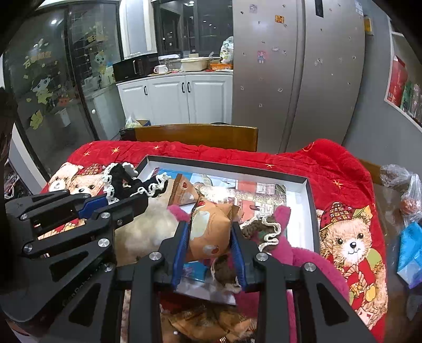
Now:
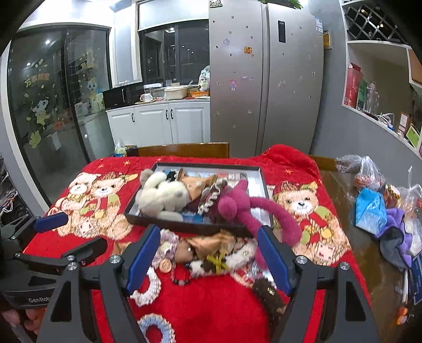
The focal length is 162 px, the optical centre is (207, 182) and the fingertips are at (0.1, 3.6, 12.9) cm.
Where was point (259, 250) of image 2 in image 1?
out of view
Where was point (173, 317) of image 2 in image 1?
out of view
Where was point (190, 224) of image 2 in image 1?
[184, 296]
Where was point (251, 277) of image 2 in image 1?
out of view
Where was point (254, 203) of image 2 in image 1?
[299, 262]
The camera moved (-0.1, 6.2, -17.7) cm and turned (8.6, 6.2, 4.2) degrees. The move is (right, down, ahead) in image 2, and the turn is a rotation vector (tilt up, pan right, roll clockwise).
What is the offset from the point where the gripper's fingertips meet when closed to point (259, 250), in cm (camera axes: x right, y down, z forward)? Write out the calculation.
Match in image 1: out of view, so can't triangulate
Estimated depth ≈ 23.6 cm
Right of the camera ≈ 8.3 cm
Down from the camera ≈ 11.0 cm
Offset = (right, down, depth) - fingertips = (8.3, 11.0, 23.6) - (0.1, 3.6, 12.9) = (8.2, 7.4, 10.7) cm
If I closed now, would that point be between the fingertips? no
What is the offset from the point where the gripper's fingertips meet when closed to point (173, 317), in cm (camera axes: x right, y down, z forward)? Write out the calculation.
Match in image 1: out of view, so can't triangulate
Estimated depth ≈ 18.2 cm
Right of the camera ≈ -5.4 cm
Down from the camera ≈ 20.8 cm
Offset = (right, down, depth) - fingertips = (-5.4, 20.8, 18.2) - (0.1, 3.6, 12.9) = (-5.5, 17.2, 5.3) cm
If I closed now, would that point be between the fingertips? no
